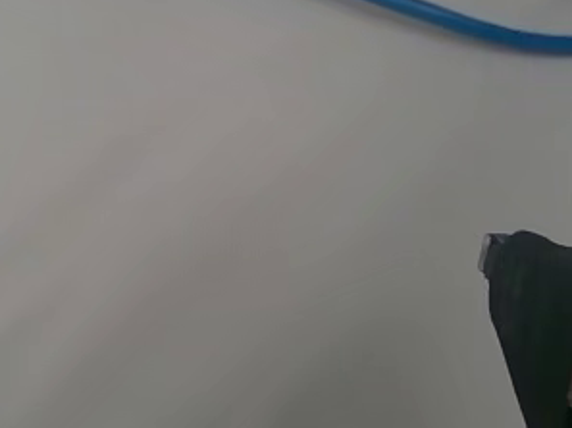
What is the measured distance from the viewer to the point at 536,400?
9.3 cm

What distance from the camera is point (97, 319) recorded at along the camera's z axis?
0.525 feet

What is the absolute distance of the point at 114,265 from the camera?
0.17 metres

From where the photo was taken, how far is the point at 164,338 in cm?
15.9

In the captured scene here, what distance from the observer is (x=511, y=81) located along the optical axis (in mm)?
205

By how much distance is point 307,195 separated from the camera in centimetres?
18.3

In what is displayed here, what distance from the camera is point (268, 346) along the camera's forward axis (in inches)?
6.16

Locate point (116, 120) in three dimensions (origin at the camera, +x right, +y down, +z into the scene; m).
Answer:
(-0.044, -0.024, 0.191)

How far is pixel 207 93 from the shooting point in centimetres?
19.7

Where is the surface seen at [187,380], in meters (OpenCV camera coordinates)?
(-0.020, 0.033, 0.152)

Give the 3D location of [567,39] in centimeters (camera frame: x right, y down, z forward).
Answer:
(7.3, -4.6, 21.1)

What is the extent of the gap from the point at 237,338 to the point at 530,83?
10.4 cm

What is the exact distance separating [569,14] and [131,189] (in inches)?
5.07

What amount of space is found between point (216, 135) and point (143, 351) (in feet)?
0.20

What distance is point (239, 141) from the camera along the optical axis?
191 millimetres
